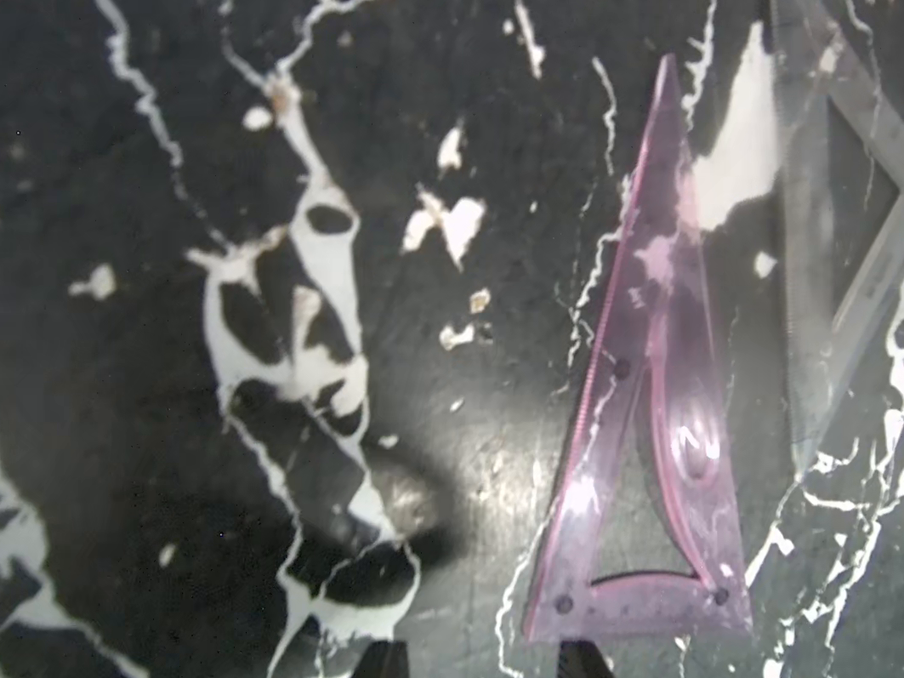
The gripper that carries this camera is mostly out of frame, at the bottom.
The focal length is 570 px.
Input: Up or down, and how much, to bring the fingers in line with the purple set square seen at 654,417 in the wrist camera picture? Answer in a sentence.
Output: Measured in the wrist cam image, the purple set square seen at 654,417's vertical distance from the end effector's aim line is 0.8 in up.
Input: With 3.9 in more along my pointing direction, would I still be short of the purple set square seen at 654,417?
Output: Nope.
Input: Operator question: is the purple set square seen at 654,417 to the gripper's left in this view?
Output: Nope.
